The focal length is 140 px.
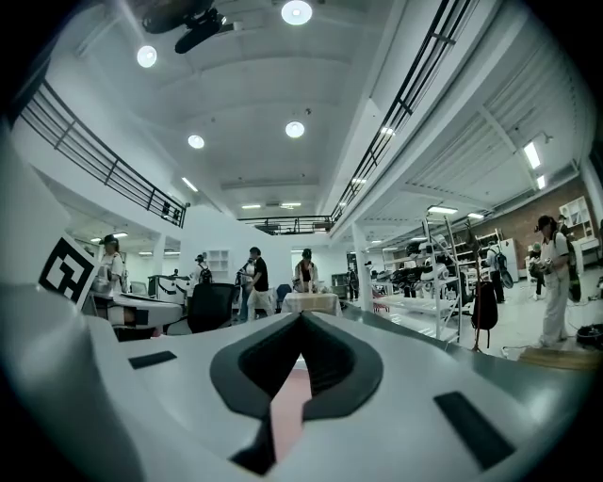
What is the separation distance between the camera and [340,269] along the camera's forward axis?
617.0 cm

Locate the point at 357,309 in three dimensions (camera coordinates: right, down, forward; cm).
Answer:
(152.3, 186.9, 363.8)

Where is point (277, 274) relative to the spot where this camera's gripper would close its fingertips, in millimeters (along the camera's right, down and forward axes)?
(-753, 895, 4030)

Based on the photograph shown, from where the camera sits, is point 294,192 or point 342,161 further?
point 294,192

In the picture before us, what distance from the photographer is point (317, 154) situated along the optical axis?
541.7cm

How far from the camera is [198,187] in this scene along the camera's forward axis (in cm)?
537.3

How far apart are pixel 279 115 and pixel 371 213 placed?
406.6 centimetres

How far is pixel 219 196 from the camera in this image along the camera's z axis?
690.0cm

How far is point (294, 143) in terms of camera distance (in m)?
4.779

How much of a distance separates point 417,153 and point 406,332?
8.305 feet

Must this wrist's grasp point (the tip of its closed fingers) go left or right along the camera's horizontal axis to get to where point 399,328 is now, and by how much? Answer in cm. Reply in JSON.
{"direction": "right", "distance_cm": 160.9}

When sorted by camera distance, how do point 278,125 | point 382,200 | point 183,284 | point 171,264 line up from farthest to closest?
point 171,264 → point 278,125 → point 183,284 → point 382,200

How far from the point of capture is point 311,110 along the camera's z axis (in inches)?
136.59

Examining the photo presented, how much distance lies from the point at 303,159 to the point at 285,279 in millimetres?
4930

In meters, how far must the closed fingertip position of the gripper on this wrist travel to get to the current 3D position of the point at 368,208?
3.187

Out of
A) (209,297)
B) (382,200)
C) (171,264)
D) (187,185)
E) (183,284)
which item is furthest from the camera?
(187,185)

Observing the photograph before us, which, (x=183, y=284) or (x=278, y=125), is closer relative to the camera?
(x=183, y=284)

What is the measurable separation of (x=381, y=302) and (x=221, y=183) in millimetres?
8194

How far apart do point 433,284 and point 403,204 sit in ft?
8.055

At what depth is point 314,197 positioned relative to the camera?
841.9 centimetres

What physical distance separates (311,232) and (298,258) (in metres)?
1.283

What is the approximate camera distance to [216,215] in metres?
4.264

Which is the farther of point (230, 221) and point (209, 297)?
point (230, 221)

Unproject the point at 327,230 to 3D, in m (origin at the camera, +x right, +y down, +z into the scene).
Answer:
(1.074, -0.548, 6.219)

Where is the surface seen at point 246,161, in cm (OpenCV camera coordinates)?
(-242.7, -348.0, 538.9)

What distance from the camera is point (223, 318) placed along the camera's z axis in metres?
1.126

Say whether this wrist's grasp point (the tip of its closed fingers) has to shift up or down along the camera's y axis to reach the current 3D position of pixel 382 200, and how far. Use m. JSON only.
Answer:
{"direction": "up", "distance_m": 0.882}
